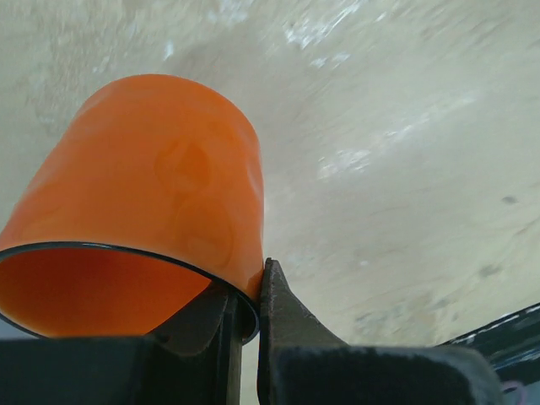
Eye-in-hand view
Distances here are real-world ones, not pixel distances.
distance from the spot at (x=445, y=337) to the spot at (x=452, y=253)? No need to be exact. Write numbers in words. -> eleven centimetres
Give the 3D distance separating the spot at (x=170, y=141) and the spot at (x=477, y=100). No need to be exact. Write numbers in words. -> twenty-eight centimetres
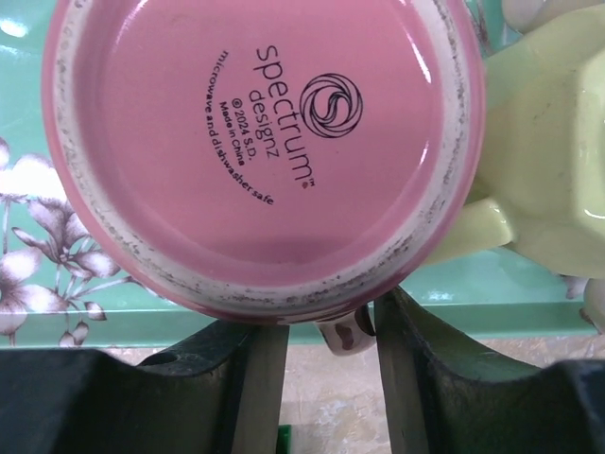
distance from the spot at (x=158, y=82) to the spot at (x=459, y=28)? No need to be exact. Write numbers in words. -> six centimetres
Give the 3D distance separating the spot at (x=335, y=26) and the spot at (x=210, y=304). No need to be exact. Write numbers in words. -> six centimetres
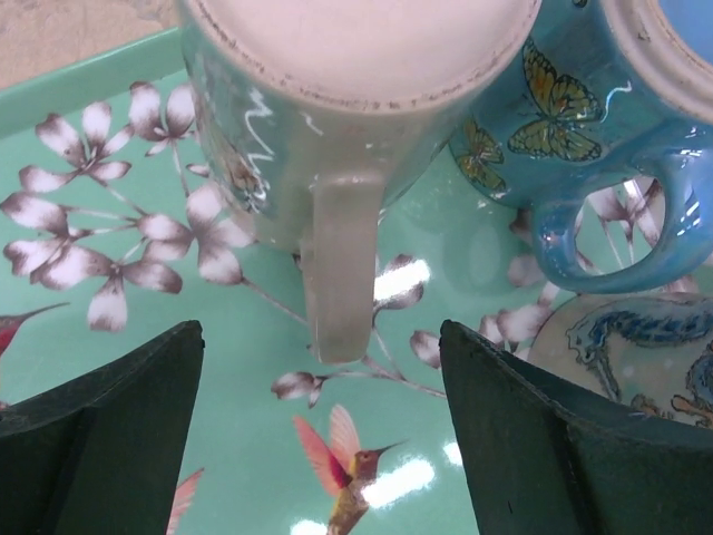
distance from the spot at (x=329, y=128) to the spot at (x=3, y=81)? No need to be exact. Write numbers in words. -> twenty centimetres
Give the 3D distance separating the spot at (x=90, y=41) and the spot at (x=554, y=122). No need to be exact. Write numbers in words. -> twenty centimetres
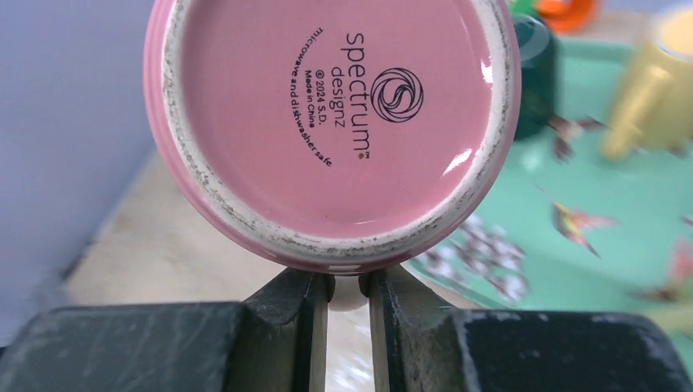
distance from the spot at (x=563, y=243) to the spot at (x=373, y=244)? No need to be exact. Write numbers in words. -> thirty-two centimetres
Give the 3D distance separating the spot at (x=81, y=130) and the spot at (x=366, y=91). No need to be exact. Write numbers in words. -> seventy-three centimetres
